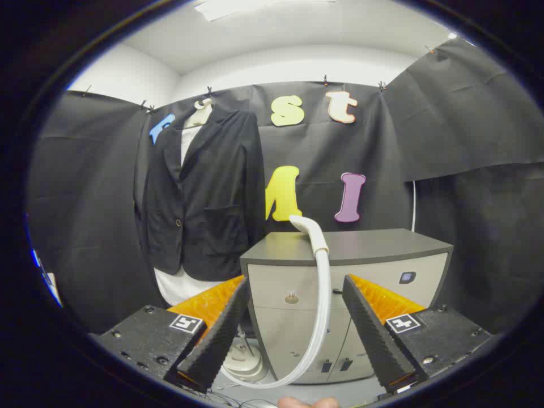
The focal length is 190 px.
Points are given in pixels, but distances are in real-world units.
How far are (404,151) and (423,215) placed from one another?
0.408m

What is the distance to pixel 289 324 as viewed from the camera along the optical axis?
14.35 inches

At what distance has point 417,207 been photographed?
2.511ft

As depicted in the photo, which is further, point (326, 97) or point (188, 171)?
point (326, 97)

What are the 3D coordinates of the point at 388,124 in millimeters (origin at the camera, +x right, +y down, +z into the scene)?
(662, -559, 844)

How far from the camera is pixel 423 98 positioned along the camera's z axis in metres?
0.492

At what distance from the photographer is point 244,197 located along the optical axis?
1.698 feet

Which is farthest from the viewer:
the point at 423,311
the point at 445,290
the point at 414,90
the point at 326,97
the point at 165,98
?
the point at 165,98

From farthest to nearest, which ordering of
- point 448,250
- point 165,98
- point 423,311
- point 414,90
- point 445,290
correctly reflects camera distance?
point 165,98
point 414,90
point 445,290
point 448,250
point 423,311

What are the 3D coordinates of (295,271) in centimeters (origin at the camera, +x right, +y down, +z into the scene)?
(4.4, 15.4, 34.8)

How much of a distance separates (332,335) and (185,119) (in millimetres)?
920

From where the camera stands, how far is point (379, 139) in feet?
2.880

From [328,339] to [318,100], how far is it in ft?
4.162

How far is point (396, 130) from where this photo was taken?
2.623 ft

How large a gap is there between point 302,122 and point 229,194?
0.713 metres

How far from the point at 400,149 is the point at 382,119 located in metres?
0.260

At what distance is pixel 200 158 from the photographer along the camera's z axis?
1.696ft

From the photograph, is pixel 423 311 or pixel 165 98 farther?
pixel 165 98

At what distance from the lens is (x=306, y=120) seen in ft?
3.039

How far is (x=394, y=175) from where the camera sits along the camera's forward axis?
845 mm

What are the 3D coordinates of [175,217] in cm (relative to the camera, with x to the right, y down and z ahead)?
(-28.9, 4.3, 50.1)

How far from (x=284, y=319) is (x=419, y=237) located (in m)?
0.470

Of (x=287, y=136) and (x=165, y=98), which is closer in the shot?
(x=287, y=136)
